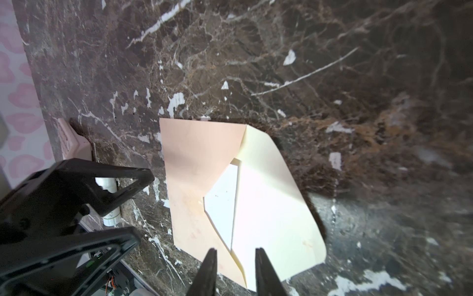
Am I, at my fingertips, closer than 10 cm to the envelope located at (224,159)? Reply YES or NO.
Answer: YES
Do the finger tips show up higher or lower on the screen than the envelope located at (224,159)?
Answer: lower
